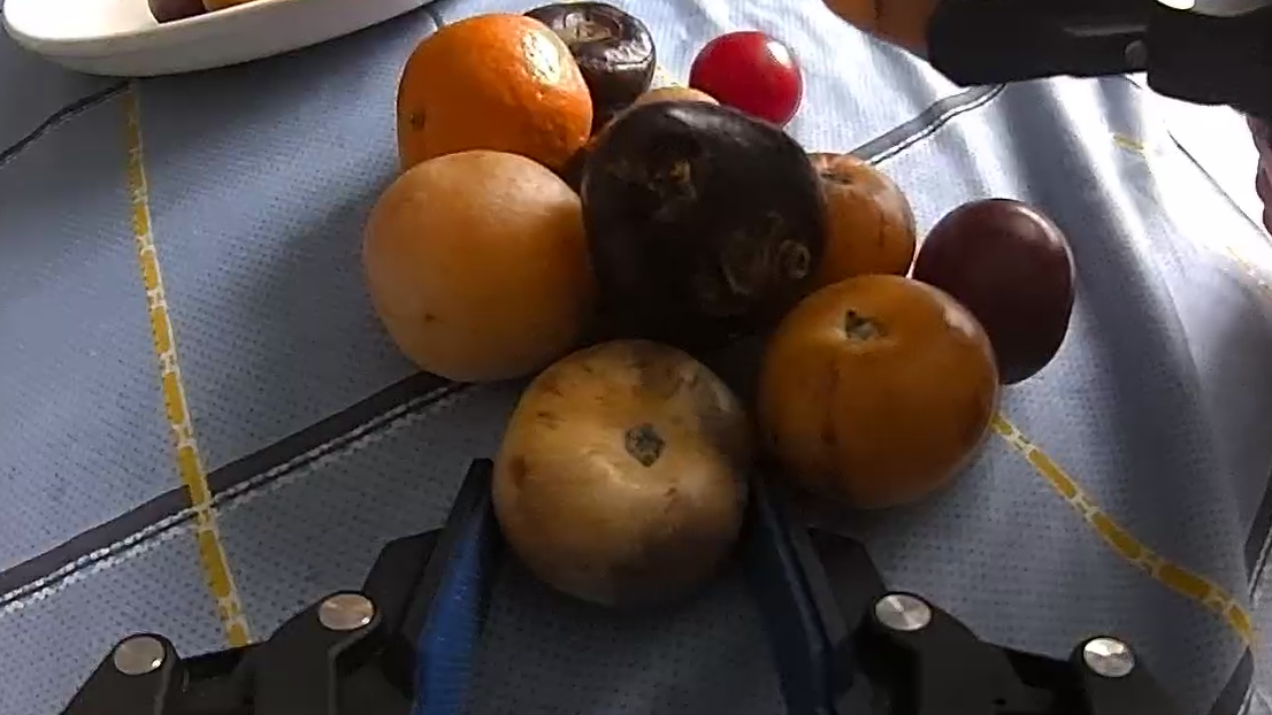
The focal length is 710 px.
[request] Is the tan fruit near column 475, row 246 too wide to go between the gripper's fingers at their full opening of 3 in?
[reply] no
[request] Is the tan fruit near column 475, row 246 positioned on the right or on the left of the white bowl near column 73, row 7, as seen in the image?
[reply] right
[request] Estimate the width of the round brown russet fruit near column 629, row 448: is it below 0.7 in?
[reply] no
[request] When the round brown russet fruit near column 629, row 448 is moved to the tan fruit near column 475, row 246, is the motion up or down in the image?
[reply] up
[request] Relative to the white bowl near column 73, row 7, where is the round brown russet fruit near column 629, row 448 along the camera's left/right, up/down and forward/back axes? No need to be exact.
[reply] 9 in to the right, 6 in down and 4 in back
[request] i need to know: does the tan fruit near column 475, row 246 go farther from the camera or closer to the camera when it's moved to the white bowl near column 73, row 7?
[reply] farther
